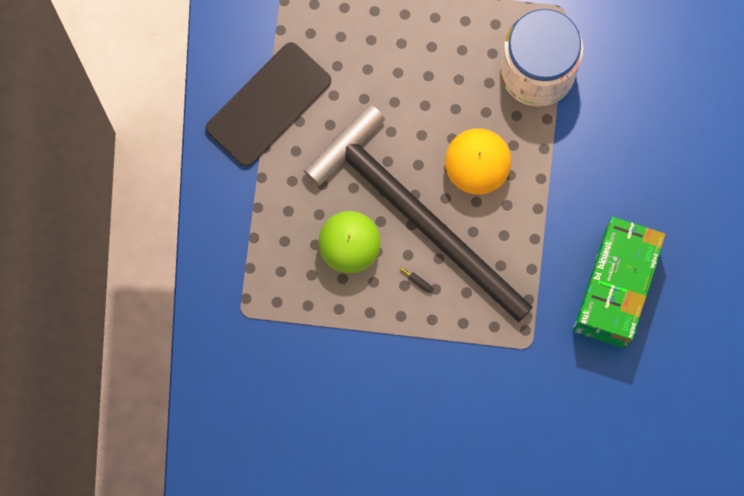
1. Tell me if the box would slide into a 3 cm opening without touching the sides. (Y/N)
N.
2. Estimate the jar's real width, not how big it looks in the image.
Approx. 9 cm.
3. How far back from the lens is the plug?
Approx. 249 cm.
